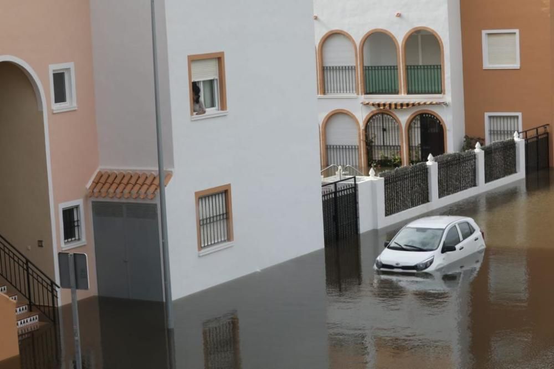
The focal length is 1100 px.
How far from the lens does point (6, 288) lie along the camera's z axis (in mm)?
24469

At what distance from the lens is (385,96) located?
149ft

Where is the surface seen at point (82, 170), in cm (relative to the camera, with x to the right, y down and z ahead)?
(-454, -33, 2566)

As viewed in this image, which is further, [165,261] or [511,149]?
[511,149]

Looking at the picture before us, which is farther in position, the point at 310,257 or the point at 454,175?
the point at 454,175

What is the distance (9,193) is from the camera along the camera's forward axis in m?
25.4

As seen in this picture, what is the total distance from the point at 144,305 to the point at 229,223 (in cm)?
319

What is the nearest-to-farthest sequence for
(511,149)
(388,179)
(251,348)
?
1. (251,348)
2. (388,179)
3. (511,149)

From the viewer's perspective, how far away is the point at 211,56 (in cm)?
2602

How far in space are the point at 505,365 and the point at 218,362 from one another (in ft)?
17.1

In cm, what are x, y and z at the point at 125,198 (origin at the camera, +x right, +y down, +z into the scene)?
(-345, 31, 2502)

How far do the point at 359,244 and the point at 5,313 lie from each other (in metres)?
12.2

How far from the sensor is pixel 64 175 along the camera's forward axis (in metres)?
25.1

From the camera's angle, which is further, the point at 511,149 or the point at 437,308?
the point at 511,149

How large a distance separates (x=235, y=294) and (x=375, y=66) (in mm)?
22340

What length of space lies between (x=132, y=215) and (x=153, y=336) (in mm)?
3632

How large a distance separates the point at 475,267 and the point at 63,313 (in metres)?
10.0

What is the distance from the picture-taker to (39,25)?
24203 millimetres

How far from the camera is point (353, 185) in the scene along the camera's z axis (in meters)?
32.0

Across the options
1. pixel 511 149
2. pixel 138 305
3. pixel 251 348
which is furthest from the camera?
pixel 511 149

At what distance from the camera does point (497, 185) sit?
39.2 metres

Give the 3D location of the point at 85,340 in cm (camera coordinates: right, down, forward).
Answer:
(-392, 320, 2250)

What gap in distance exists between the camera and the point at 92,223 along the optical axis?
25.8m
